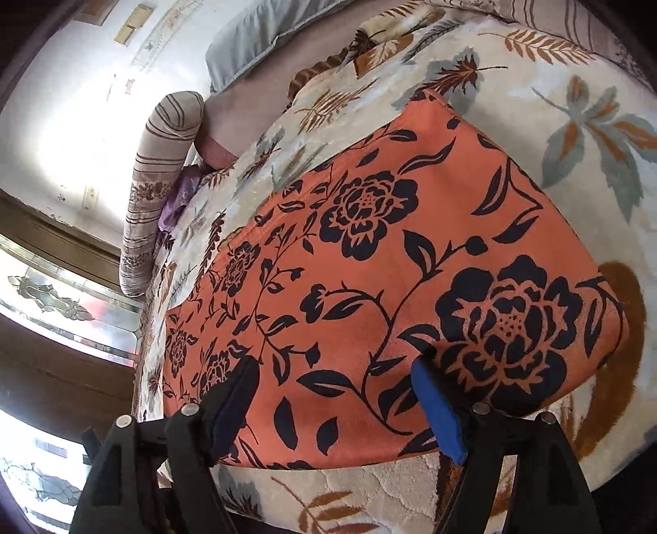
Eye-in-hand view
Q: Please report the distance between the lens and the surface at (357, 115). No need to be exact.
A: Roughly 28 cm.
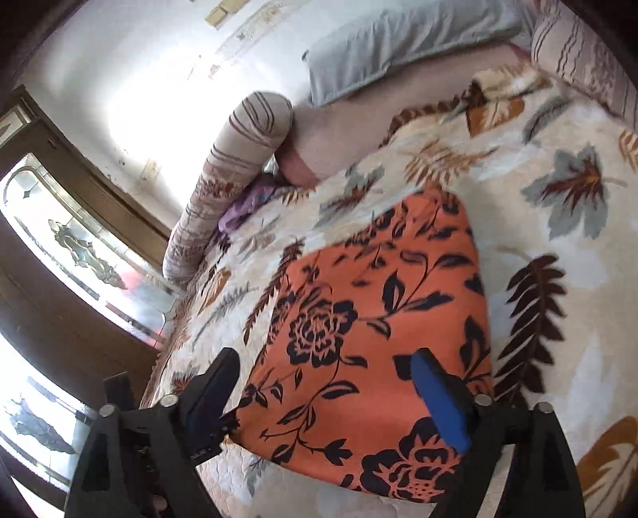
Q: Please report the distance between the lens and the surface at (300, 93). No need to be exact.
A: Roughly 66 cm.
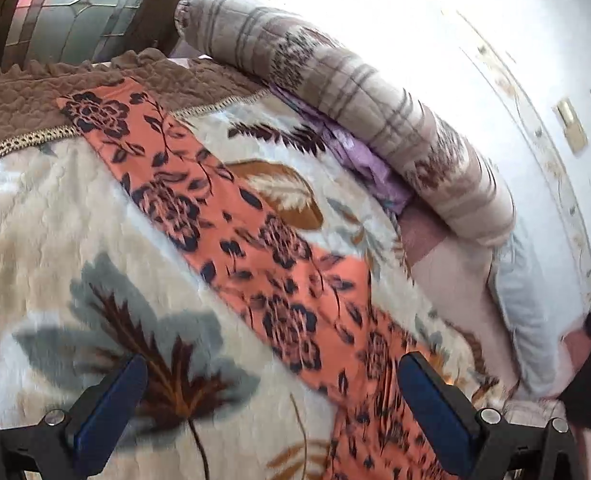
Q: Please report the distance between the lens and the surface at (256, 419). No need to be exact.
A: Roughly 18 cm.
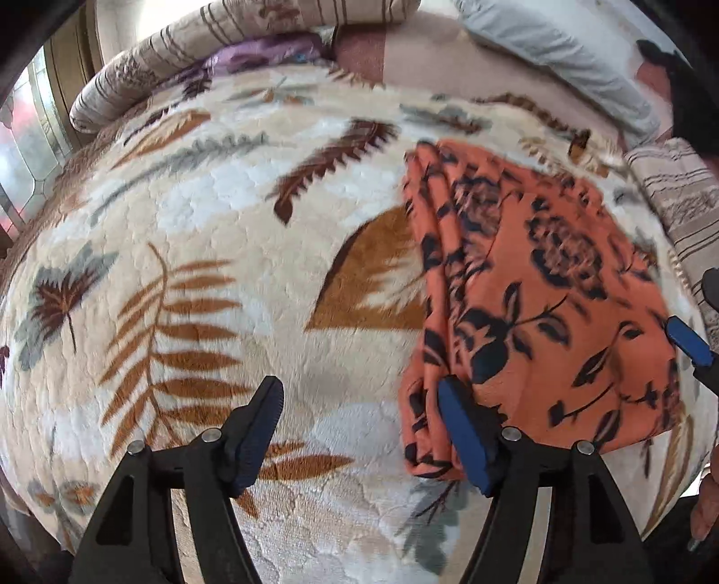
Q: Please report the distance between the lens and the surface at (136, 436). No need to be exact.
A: Roughly 10 cm.
